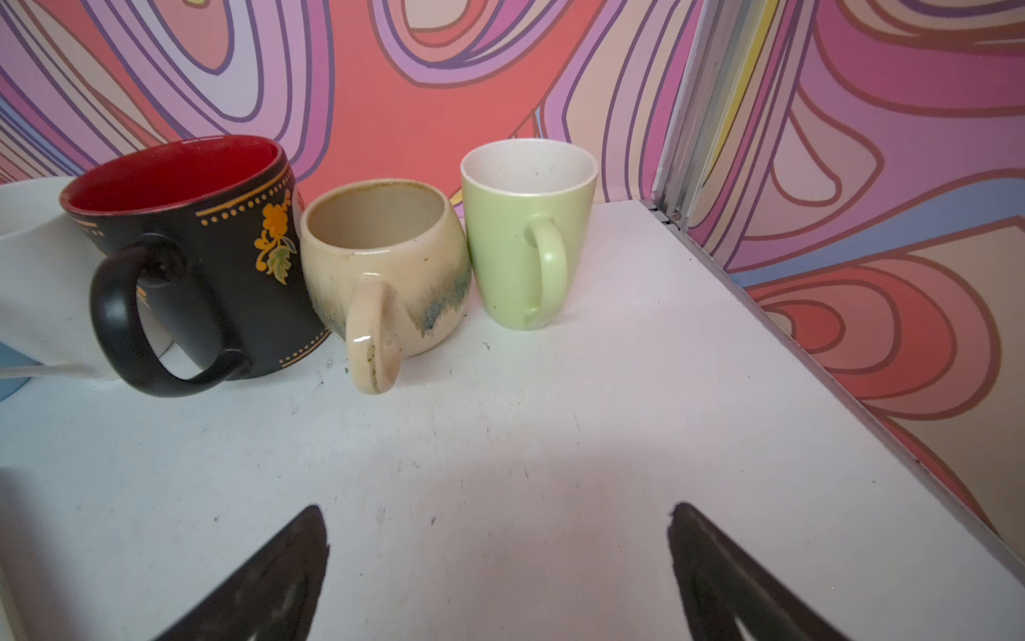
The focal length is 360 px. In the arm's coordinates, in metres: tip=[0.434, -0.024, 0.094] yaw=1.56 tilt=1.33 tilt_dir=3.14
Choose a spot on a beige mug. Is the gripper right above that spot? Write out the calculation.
Beige mug: at (388, 261)
Where the gripper would land: (493, 611)
Gap right in the image ≈ -0.049 m
Gap up in the image ≈ 0.115 m
Image right, in the arm's axes = (cos(yaw), sin(yaw)) = (cos(1.56), sin(1.56)) = (0.011, 1.000)
Image up, in the arm's axes = (-sin(yaw), cos(yaw)) = (-1.000, 0.011)
Move = gap right × image right + gap up × image up = -0.049 × (0.011, 1.000) + 0.115 × (-1.000, 0.011) = (-0.116, -0.048) m
New position = tip + move = (0.434, -0.024) + (-0.116, -0.048) = (0.318, -0.072) m
Distance to move = √((-0.116)² + (-0.048)²) = 0.126 m
Lined up (within 0.02 m)? 0.126 ≥ 0.02, so no
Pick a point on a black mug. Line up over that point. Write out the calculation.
Black mug: at (211, 261)
Where the gripper would land: (493, 611)
Gap right in the image ≈ -0.139 m
Gap up in the image ≈ 0.119 m
Image right, in the arm's axes = (cos(yaw), sin(yaw)) = (cos(1.56), sin(1.56)) = (0.011, 1.000)
Image up, in the arm's axes = (-sin(yaw), cos(yaw)) = (-1.000, 0.011)
Move = gap right × image right + gap up × image up = -0.139 × (0.011, 1.000) + 0.119 × (-1.000, 0.011) = (-0.121, -0.138) m
New position = tip + move = (0.434, -0.024) + (-0.121, -0.138) = (0.313, -0.162) m
Distance to move = √((-0.121)² + (-0.138)²) = 0.184 m
Lined up before moving (within 0.02 m)? 0.184 ≥ 0.02, so no
